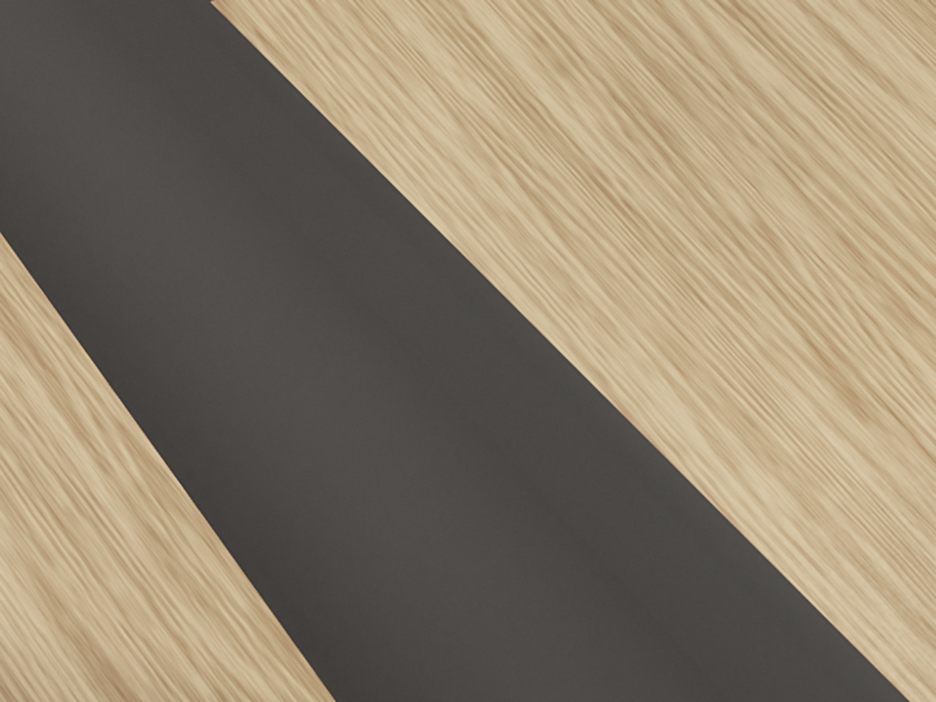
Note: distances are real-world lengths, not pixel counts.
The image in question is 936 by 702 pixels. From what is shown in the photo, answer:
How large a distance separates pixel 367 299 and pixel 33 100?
7.3 cm

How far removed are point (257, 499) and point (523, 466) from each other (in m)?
0.04

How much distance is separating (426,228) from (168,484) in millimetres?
330

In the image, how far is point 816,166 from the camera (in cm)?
58.3

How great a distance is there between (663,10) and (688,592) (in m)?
0.46

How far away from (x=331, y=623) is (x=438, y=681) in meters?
0.02

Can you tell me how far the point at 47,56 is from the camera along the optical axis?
0.25m

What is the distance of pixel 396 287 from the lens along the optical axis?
0.686ft

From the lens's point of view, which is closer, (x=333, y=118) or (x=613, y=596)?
(x=613, y=596)

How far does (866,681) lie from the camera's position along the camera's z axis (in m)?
0.17

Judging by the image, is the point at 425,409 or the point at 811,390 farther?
the point at 811,390

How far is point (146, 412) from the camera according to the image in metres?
0.23

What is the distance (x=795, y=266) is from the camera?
0.57 metres

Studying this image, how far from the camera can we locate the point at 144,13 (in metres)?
0.25

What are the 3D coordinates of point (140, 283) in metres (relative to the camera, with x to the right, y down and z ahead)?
(-0.044, -0.009, 0.222)

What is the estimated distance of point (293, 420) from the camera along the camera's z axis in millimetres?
200

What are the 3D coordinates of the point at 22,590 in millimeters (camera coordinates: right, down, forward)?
(-143, 77, 525)

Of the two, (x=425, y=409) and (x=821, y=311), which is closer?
(x=425, y=409)

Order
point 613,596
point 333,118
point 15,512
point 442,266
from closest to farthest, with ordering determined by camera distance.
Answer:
point 613,596, point 442,266, point 15,512, point 333,118

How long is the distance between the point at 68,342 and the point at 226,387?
14.32 inches

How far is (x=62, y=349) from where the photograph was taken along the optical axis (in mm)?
555

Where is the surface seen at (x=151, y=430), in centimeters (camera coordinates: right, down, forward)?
(-4.4, 1.1, 22.8)

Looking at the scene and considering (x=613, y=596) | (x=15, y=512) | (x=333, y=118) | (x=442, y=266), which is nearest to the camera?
(x=613, y=596)
